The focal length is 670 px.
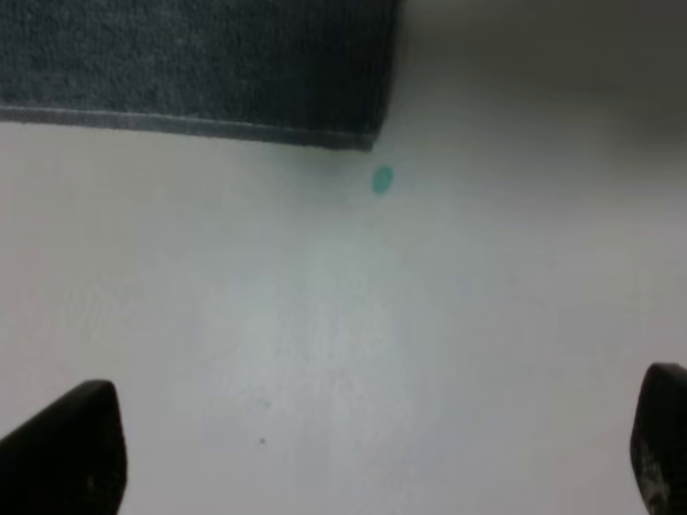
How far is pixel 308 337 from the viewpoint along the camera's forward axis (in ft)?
0.71

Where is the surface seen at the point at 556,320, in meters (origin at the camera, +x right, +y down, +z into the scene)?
(0.065, 0.019, 0.203)

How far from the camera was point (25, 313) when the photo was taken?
9.13 inches

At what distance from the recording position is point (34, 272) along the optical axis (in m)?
0.23

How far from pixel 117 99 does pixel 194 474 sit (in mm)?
130

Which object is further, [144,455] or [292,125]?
[144,455]

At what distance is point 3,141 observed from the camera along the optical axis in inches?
8.50

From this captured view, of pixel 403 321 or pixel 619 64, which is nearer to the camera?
pixel 619 64

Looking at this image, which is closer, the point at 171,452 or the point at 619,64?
the point at 619,64

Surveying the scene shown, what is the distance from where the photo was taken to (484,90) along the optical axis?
19.0cm

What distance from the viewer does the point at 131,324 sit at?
22.7 cm

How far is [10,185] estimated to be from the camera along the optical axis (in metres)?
0.22

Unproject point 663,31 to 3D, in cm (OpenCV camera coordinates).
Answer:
(8.5, -6.0, 17.9)

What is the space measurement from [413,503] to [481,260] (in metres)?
0.09

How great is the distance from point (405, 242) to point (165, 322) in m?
0.09

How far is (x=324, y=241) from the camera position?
20.9cm

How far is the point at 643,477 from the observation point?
0.12 meters

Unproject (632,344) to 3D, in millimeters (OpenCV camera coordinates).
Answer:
(87, 26, 201)

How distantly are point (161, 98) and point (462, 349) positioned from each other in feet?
0.39

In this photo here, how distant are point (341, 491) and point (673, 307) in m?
0.12
